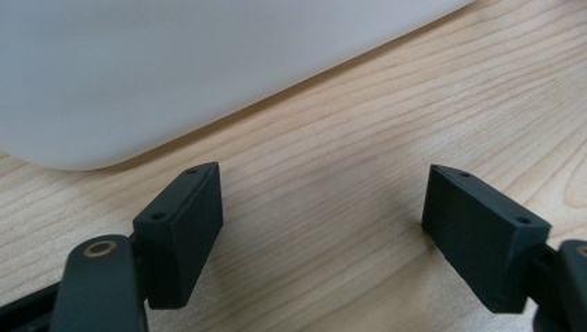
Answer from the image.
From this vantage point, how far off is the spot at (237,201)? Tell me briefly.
Approximately 10.9 centimetres.
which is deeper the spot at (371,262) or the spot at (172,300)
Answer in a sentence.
That's the spot at (371,262).
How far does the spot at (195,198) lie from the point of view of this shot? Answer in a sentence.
The depth is 7.2 centimetres.
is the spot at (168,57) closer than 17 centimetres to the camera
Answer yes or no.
yes
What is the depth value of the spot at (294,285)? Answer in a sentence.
It's roughly 9.5 centimetres from the lens.
